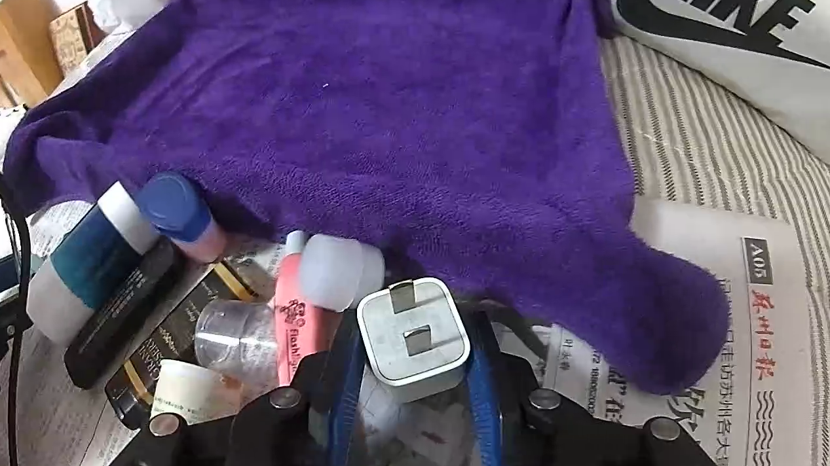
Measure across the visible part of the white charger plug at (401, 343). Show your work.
Real span: about 2.6 cm
Edges: (366, 355), (462, 323)
Apparent span = sqrt((462 - 366)^2 + (355 - 323)^2) = 101 px
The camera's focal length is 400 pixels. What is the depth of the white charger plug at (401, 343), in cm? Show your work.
Distance from the camera = focal length * real span / apparent span = 400 * 2.6 / 101 = 10.3 cm
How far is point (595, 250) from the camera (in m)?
0.10
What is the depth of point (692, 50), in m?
0.18
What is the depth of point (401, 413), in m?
0.11
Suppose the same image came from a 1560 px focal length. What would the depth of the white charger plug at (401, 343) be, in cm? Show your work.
Distance from the camera = focal length * real span / apparent span = 1560 * 2.6 / 101 = 40.2 cm
